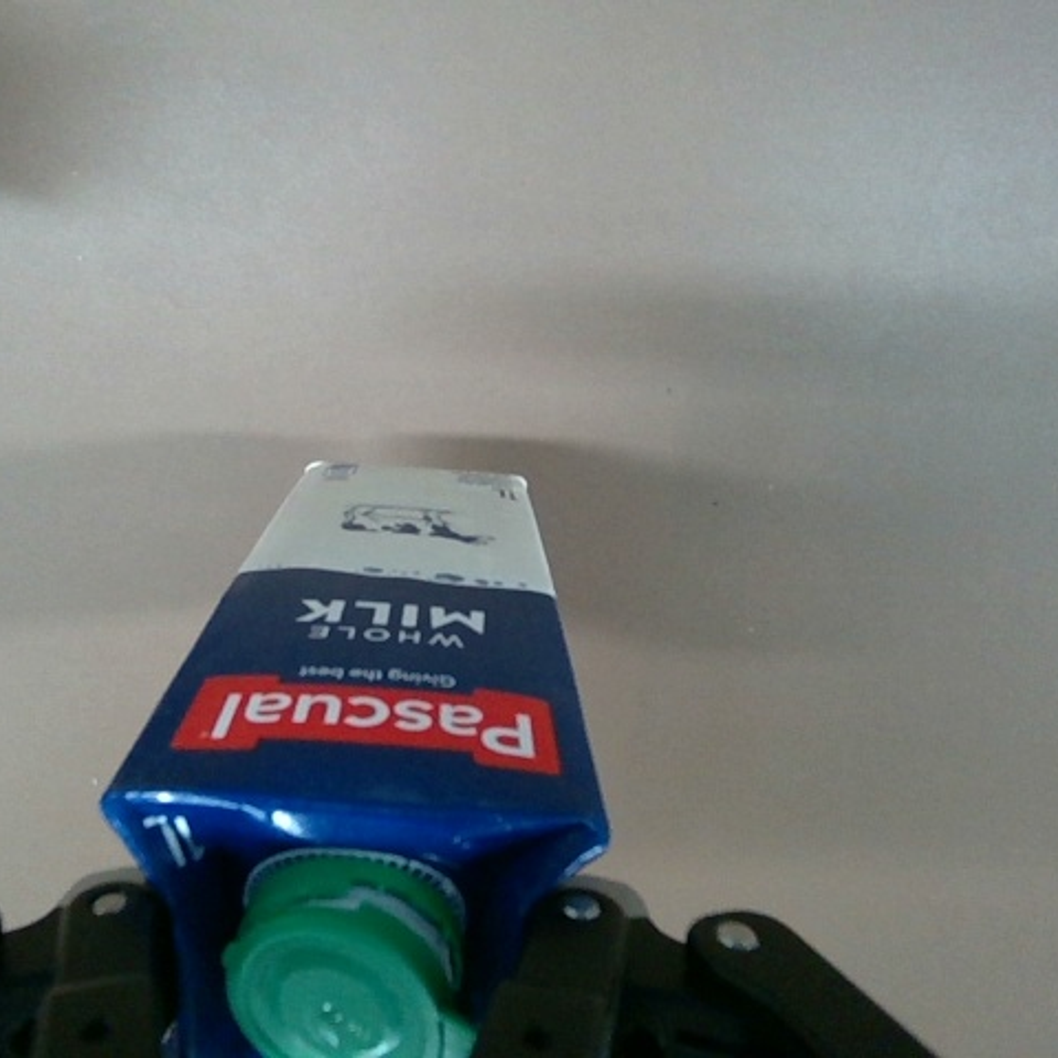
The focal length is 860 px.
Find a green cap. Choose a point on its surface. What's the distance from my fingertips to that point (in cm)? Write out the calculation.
Where the fingertips would meet: at (369, 861), depth: about 16.4 cm
Green cap: at (344, 953), depth: about 11.2 cm
Ahead = object depth - fingertip depth = 11.2 - 16.4 = -5.2 cm
Right of the fingertips: about 0.0 cm
Down from the fingertips: about -0.8 cm
Distance = sqrt(ahead^2 + right^2 + down^2) = sqrt((-5.2)^2 + 0.0^2 + (-0.8)^2) = 5.3 cm
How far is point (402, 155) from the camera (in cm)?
35.5
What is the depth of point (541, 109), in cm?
34.8
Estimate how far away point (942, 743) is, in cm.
43.8
